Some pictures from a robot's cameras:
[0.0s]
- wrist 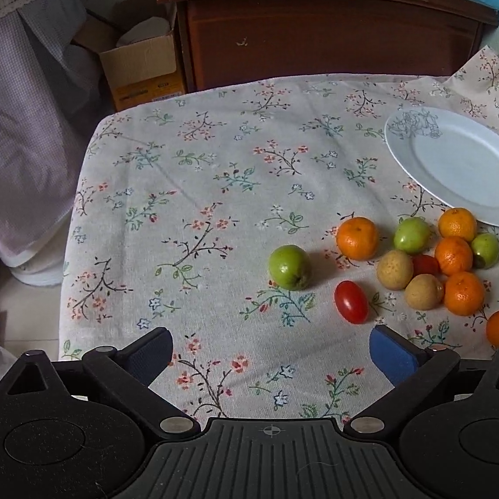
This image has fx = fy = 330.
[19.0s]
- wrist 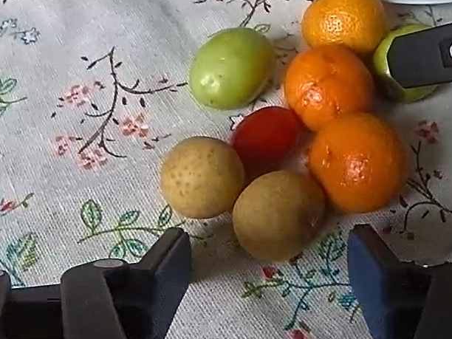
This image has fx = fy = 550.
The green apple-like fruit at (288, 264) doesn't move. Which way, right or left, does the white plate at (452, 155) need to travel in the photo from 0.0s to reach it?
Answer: left
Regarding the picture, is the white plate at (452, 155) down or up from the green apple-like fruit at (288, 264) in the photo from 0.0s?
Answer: up
